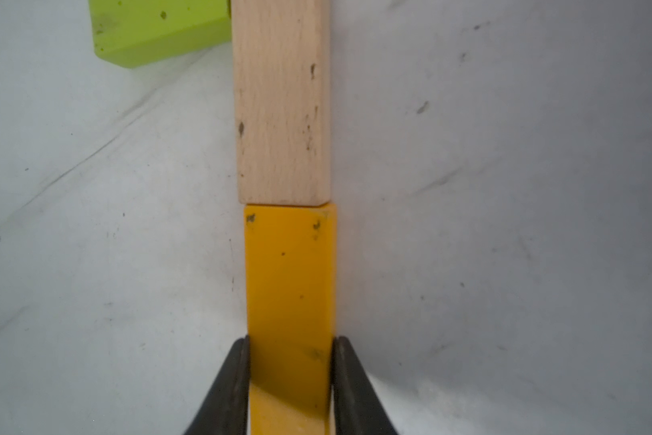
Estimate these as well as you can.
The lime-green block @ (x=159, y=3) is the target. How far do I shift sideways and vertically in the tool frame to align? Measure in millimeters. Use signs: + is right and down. -45, -102
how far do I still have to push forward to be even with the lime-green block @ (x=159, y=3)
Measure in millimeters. 45
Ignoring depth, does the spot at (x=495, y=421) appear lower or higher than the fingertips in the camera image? lower
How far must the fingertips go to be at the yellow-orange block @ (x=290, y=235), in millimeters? 43
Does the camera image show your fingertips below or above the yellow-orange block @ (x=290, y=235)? below
